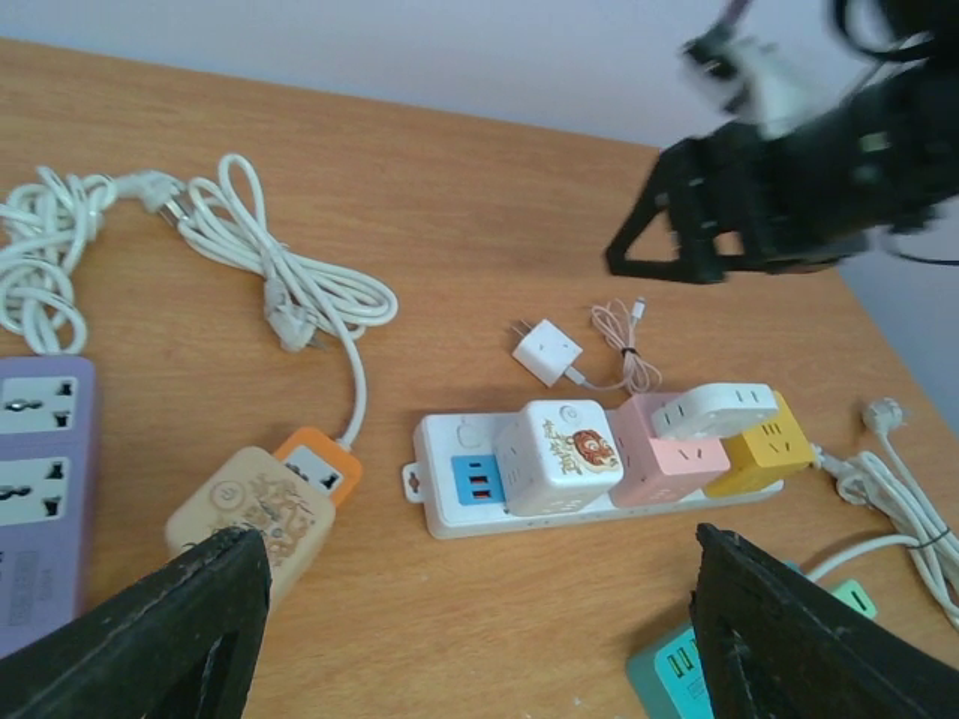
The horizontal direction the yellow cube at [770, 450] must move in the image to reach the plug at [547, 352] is left.
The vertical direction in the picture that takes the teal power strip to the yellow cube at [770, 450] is up.
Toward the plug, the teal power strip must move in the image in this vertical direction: up.
